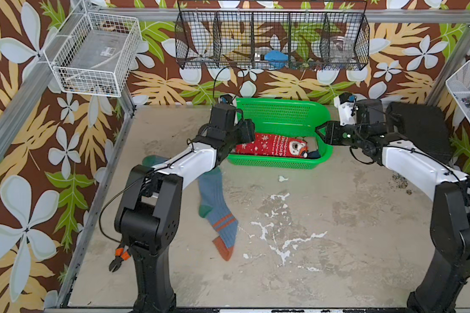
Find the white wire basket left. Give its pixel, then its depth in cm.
(92, 54), 86.2 cm
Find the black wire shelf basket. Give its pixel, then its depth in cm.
(217, 34), 98.8 cm
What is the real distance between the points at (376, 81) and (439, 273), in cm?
76.9
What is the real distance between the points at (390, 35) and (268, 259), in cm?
80.4
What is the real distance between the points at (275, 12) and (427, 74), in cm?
63.3
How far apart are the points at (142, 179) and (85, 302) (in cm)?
50.2
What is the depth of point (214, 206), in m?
0.949
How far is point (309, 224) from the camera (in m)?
0.920
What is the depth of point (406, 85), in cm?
119.3
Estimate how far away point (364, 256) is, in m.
0.870
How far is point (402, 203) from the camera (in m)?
0.974
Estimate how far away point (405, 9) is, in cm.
95.3
